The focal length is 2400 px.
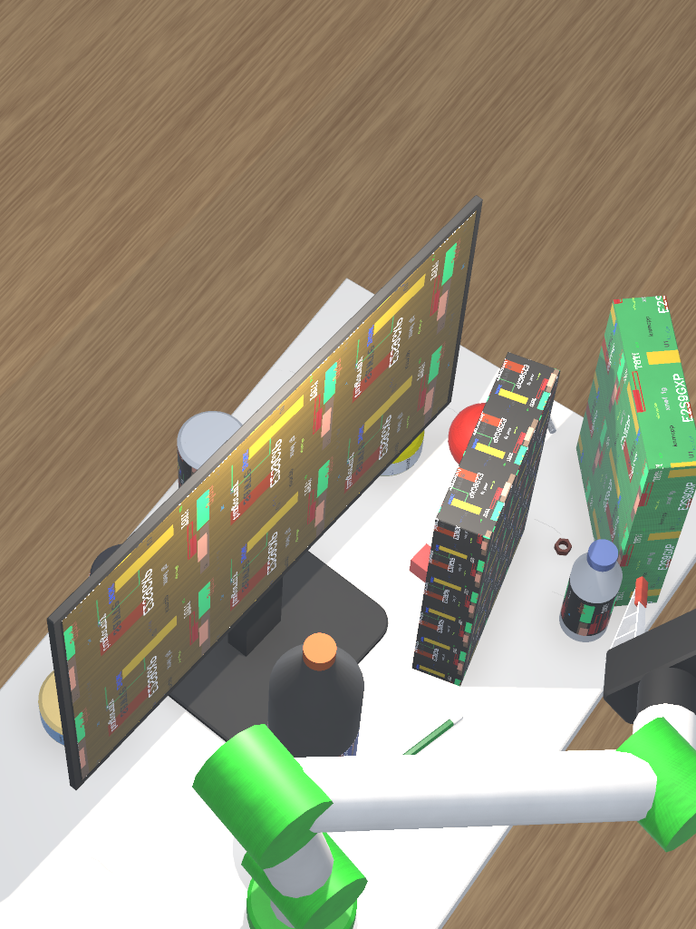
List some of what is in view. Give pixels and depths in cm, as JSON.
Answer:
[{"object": "monitor", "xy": [263, 526], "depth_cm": 223.5}]

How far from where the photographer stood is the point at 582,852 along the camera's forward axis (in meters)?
3.12

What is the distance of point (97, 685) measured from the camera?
2.12 m

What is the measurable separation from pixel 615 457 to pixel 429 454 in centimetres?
26.3

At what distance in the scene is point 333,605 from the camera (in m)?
2.51

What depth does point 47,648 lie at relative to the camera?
2481mm

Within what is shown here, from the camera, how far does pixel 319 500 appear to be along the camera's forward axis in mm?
2326

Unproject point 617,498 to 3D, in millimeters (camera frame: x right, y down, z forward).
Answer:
(273, 34, 2436)

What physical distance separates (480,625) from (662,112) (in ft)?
4.95

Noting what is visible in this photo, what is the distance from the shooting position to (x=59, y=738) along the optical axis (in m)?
2.41

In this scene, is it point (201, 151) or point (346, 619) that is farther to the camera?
point (201, 151)

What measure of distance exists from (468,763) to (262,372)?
1478 millimetres

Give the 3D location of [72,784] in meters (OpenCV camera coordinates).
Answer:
(-0.257, 0.299, 2.247)

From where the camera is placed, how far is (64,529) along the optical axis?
332.4 cm

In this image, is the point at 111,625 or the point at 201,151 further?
the point at 201,151

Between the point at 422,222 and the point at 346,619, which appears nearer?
the point at 346,619

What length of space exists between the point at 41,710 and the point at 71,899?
0.631 feet

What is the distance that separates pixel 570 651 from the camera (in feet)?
8.22
